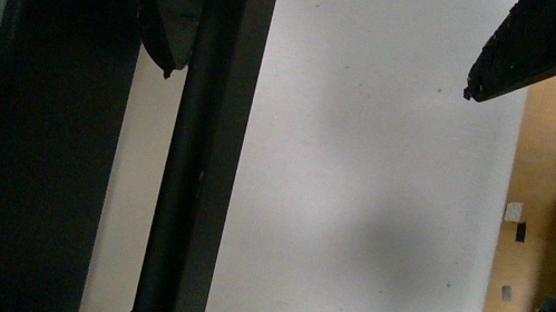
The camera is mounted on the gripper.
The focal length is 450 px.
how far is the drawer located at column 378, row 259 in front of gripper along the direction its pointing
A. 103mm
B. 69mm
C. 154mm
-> A
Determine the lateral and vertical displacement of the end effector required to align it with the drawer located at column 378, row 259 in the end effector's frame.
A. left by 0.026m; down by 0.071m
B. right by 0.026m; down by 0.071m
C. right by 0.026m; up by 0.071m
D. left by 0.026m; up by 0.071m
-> B
